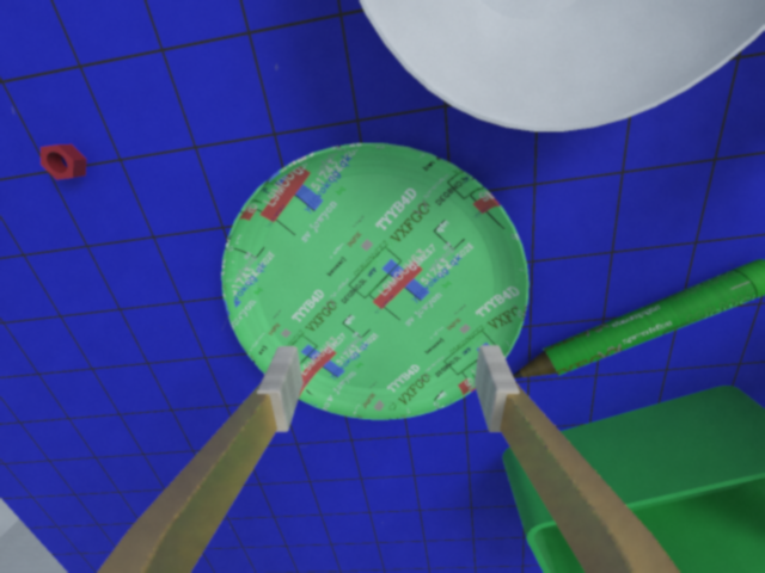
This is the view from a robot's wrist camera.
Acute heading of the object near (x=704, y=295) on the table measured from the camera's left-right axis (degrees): 31°
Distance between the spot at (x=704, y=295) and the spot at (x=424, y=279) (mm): 148 mm
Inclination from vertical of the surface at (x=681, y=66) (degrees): 24°
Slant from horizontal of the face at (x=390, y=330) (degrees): 0°
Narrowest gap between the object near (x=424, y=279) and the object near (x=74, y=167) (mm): 85 mm
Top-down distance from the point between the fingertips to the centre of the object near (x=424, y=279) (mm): 11 mm
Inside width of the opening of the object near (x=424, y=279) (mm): 169 mm
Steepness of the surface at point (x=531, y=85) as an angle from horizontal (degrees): 43°
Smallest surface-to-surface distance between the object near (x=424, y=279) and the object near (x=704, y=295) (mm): 16 mm
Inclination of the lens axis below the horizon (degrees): 65°
